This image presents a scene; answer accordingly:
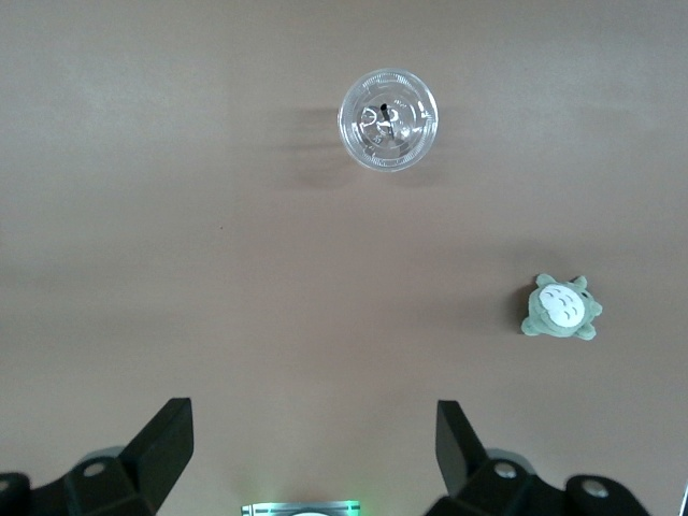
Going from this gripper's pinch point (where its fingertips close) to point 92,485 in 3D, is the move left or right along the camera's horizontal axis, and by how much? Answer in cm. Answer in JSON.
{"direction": "left", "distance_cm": 5.1}

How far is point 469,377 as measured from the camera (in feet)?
2.12

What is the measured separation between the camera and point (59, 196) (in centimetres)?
54.7

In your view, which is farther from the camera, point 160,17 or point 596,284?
point 596,284

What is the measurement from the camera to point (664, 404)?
678 mm

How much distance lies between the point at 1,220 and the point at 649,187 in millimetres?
897

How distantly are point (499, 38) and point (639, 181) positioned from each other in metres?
0.28

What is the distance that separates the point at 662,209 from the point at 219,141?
633 millimetres

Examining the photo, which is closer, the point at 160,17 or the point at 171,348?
the point at 160,17

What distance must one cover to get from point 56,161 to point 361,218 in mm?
408

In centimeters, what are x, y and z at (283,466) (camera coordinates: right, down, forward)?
(-10.2, 33.3, 66.7)

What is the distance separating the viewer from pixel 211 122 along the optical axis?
0.54m

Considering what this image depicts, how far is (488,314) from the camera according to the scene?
24.52 inches

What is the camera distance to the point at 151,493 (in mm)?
119

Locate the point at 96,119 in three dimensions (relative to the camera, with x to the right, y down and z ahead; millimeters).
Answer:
(-321, -179, 528)

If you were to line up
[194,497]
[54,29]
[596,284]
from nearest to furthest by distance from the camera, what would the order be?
[54,29] → [596,284] → [194,497]

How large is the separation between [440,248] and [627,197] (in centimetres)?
27.9

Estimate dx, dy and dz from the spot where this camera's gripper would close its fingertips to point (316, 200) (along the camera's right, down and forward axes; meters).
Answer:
(-0.030, -0.140, 0.405)

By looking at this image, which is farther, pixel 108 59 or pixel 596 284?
pixel 596 284

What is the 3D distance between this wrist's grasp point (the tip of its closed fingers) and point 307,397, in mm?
501

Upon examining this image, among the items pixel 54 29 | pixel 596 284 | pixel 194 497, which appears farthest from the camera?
pixel 194 497

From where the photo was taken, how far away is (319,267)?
1.938 feet

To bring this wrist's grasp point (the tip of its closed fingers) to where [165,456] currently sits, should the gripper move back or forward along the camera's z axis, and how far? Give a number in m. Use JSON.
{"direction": "back", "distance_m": 0.037}

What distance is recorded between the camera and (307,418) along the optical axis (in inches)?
25.52

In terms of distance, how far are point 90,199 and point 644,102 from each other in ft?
2.49

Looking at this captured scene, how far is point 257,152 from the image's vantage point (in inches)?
21.61

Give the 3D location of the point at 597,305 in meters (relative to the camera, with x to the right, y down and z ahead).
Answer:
(0.360, 0.066, 0.594)
